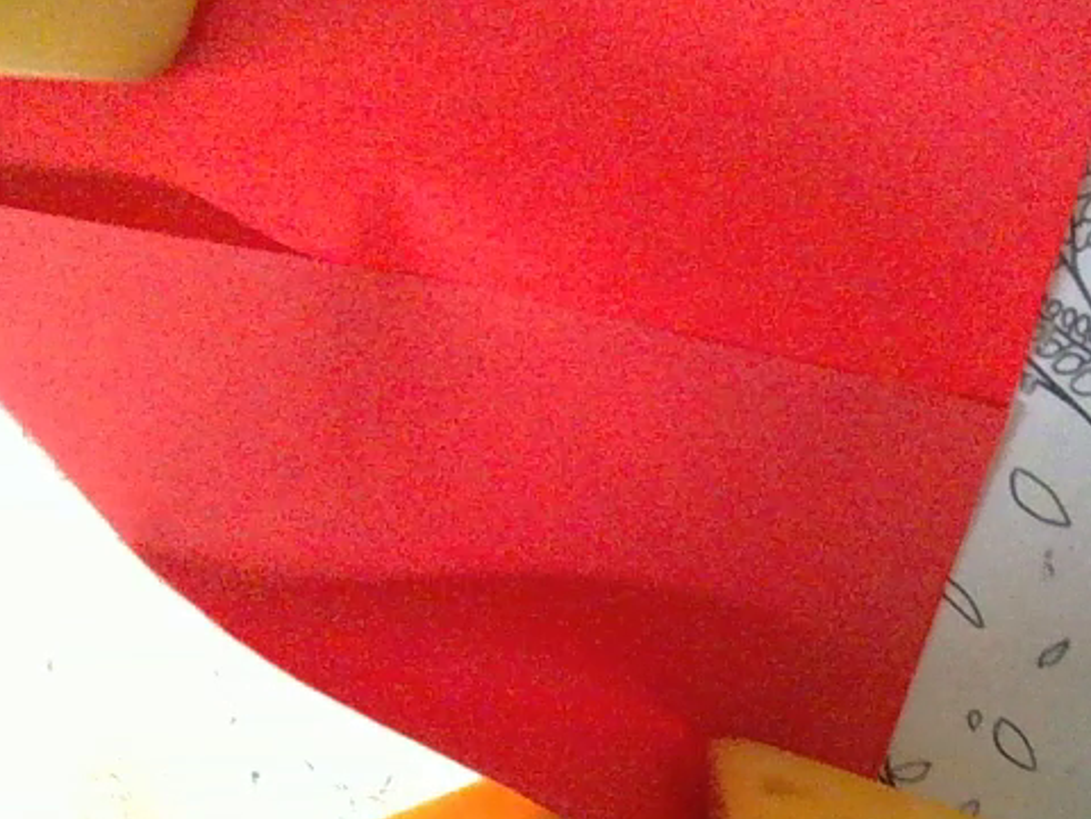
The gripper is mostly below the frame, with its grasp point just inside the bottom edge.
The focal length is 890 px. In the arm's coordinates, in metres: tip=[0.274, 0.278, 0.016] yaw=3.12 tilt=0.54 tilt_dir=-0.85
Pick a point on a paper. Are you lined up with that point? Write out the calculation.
Paper: pixel (1083, 708)
Going straight down, the gripper lands at: (659, 783)
Error right in the picture ≈ 0.041 m
Error up in the picture ≈ 0.011 m
Picture right, in the arm's axes = (cos(yaw), sin(yaw)) = (cos(3.12), sin(3.12)) = (-1.000, 0.022)
Picture up, in the arm's axes = (-sin(yaw), cos(yaw)) = (-0.022, -1.000)
Move = error right × picture right + error up × picture up = 0.041 × (-1.000, 0.022) + 0.011 × (-0.022, -1.000) = (-0.041, -0.010) m
New position = tip + move = (0.274, 0.278) + (-0.041, -0.010) = (0.233, 0.268) m
Distance to move = √((-0.041)² + (-0.010)²) = 0.042 m
Lined up (within 0.02 m)? 0.042 ≥ 0.02, so no
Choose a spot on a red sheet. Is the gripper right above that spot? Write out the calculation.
Red sheet: pixel (608, 492)
Going straight down, the gripper lands at: (659, 783)
Error right in the picture ≈ -0.004 m
Error up in the picture ≈ 0.031 m
Picture right, in the arm's axes = (cos(yaw), sin(yaw)) = (cos(3.12), sin(3.12)) = (-1.000, 0.022)
Picture up, in the arm's axes = (-sin(yaw), cos(yaw)) = (-0.022, -1.000)
Move = error right × picture right + error up × picture up = -0.004 × (-1.000, 0.022) + 0.031 × (-0.022, -1.000) = (0.003, -0.031) m
New position = tip + move = (0.274, 0.278) + (0.003, -0.031) = (0.277, 0.247) m
Distance to move = √(0.003² + (-0.031)²) = 0.031 m
Lined up (within 0.02 m)? 0.031 ≥ 0.02, so no
